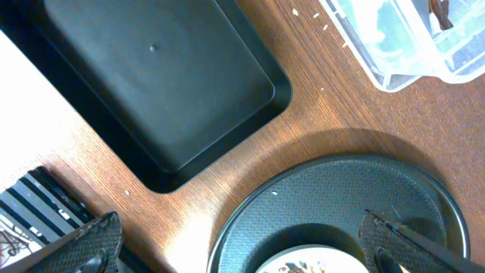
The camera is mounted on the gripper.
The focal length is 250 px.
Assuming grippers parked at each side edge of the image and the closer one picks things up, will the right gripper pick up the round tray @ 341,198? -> yes
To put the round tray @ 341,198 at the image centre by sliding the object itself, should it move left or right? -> left
